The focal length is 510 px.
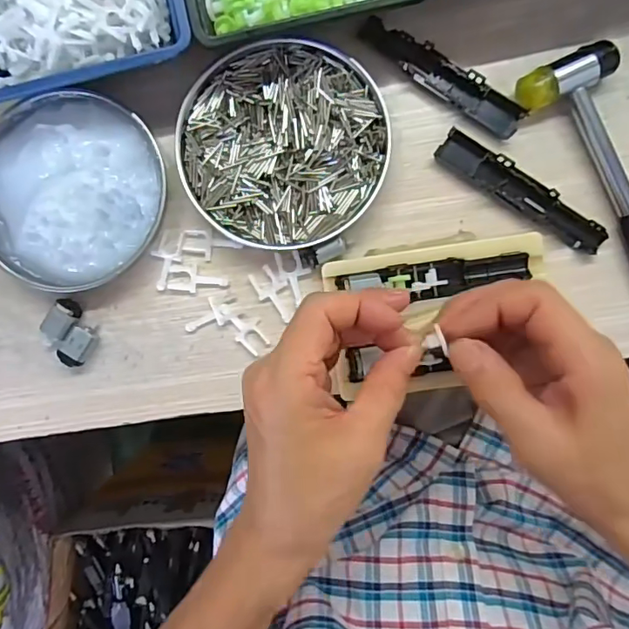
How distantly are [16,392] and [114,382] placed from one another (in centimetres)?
7.1

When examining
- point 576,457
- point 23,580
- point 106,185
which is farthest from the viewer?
point 23,580

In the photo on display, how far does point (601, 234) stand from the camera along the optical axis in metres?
0.34

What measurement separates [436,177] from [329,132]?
7.8 cm

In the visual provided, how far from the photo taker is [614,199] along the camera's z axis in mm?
340

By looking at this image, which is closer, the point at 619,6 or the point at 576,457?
the point at 576,457

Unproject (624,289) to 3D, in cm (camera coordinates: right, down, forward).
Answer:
(20.1, -1.9, 35.1)

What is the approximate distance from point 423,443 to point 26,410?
11.80 inches

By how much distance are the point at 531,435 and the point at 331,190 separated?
0.18 m

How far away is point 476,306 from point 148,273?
21.7 centimetres

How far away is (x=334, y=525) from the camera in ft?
0.78

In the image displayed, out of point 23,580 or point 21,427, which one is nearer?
point 21,427

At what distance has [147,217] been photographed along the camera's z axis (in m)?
0.33

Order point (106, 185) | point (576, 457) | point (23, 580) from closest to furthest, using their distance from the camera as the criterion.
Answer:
point (576, 457) < point (106, 185) < point (23, 580)

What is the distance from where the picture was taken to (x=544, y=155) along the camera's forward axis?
0.35 meters

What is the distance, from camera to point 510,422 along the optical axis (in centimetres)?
24.8

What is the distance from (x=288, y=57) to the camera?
32.5 centimetres

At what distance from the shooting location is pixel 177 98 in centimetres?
31.2

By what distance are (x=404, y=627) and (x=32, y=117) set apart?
412 millimetres

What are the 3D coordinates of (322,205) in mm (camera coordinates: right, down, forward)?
(3, -73, 330)

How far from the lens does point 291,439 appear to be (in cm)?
22.9

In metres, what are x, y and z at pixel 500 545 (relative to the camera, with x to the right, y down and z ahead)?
(0.128, 0.161, 0.382)

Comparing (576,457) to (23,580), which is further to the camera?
(23,580)
